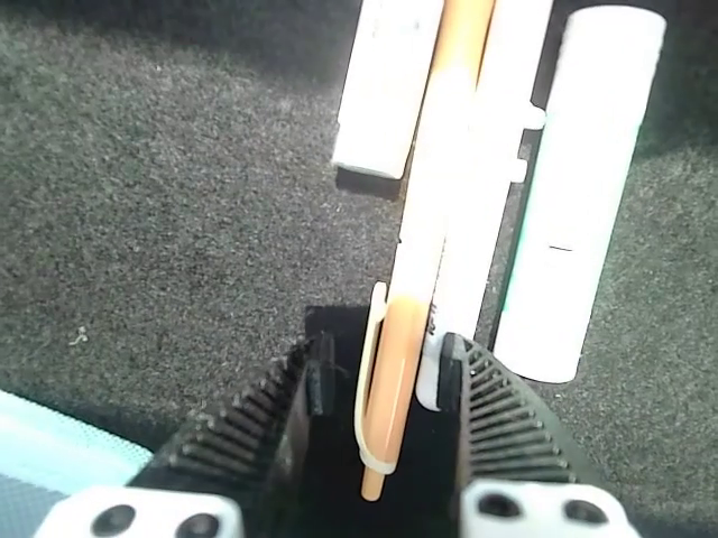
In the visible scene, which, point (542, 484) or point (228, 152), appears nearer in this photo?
point (542, 484)

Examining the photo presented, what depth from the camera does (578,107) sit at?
113mm

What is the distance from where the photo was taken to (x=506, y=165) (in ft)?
0.385

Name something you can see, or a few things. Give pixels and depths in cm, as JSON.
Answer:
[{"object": "table", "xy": [168, 202], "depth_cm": 12.0}, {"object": "orange pen", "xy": [424, 241], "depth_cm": 12.0}]

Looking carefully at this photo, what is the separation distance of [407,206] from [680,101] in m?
0.065

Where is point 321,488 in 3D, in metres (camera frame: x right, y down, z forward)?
(-0.014, 0.061, 0.142)

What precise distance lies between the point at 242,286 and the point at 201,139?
3.6cm

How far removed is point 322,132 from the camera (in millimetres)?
115

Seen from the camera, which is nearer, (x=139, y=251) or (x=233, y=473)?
(x=233, y=473)

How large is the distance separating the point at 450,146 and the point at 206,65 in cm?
5.7

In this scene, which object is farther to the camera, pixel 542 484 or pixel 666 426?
pixel 666 426

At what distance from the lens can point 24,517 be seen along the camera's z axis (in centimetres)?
13.8

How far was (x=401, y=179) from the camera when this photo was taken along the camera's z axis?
0.391ft

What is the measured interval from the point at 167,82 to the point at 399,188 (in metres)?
0.057

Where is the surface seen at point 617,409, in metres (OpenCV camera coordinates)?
(0.065, 0.037, 0.135)

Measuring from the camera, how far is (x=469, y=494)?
0.251ft

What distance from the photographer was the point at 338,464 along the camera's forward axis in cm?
14.0

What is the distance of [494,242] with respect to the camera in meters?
0.122
